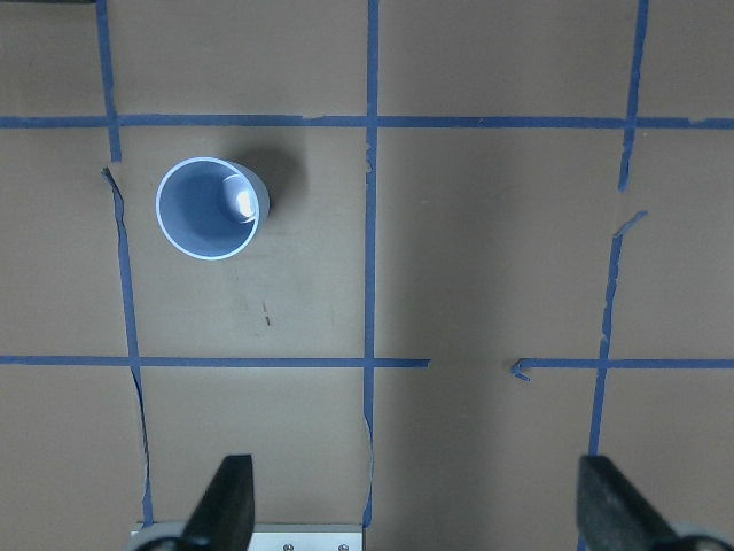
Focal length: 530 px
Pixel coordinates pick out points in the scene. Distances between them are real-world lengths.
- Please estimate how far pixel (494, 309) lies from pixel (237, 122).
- Approximately 30.5 cm.
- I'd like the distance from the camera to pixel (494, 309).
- Approximately 53.0 cm.
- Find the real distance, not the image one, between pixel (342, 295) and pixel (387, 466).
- Approximately 19.5 cm.
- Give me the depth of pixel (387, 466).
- Approximately 56.8 cm.
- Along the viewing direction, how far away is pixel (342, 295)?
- Approximately 52.6 cm.
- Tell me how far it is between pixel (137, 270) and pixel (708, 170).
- Approximately 55.6 cm.
